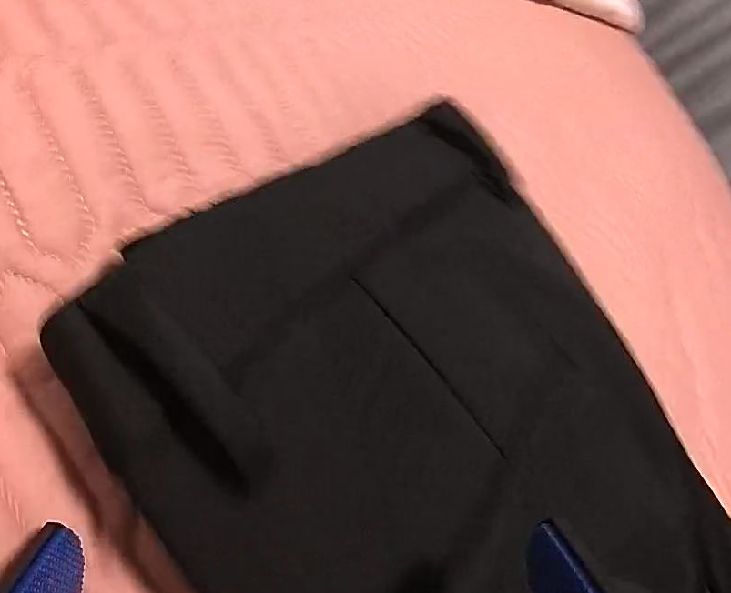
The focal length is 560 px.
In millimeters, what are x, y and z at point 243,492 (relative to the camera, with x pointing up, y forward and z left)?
(-40, 110, 25)

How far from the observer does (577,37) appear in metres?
0.538

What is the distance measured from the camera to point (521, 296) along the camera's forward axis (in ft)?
0.630

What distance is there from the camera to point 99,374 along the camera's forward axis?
0.329 ft

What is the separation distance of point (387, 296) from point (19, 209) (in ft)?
0.316

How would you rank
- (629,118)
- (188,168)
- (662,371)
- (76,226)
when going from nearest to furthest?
(76,226) < (188,168) < (662,371) < (629,118)

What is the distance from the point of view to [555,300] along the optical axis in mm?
205

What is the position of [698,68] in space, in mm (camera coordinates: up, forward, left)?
(730, 1431, -1035)

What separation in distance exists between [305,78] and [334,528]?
155 millimetres

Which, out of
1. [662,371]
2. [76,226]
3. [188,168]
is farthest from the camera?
[662,371]

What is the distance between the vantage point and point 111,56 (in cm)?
14.8

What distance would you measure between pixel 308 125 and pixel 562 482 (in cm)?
14.4

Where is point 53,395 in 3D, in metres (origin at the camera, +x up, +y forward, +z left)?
(-0.019, 0.103, 0.064)

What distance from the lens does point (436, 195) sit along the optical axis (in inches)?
7.34

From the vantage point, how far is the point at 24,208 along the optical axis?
0.114 m

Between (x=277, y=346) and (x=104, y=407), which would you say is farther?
(x=277, y=346)

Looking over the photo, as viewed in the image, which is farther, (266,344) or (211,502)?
(266,344)

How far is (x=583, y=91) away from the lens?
1.386 ft

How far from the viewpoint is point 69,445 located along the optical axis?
0.101 m

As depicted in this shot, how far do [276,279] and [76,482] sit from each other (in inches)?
2.60

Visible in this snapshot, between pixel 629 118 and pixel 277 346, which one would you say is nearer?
pixel 277 346

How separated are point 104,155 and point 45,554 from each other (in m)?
0.099

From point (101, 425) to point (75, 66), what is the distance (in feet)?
0.348
